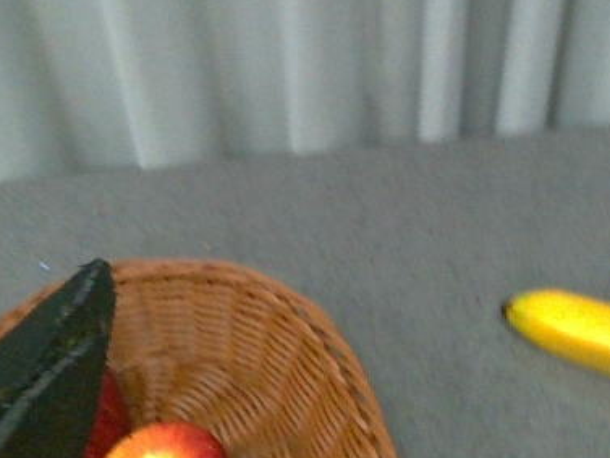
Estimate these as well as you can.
how far to the banana at pixel (576, 327) from the fingertips
Answer in inches. Format: JSON Answer: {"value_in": 13.2}
What distance lies between the wicker basket at pixel (220, 350) and the tips of the gripper in inches? Format: JSON Answer: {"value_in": 12.2}
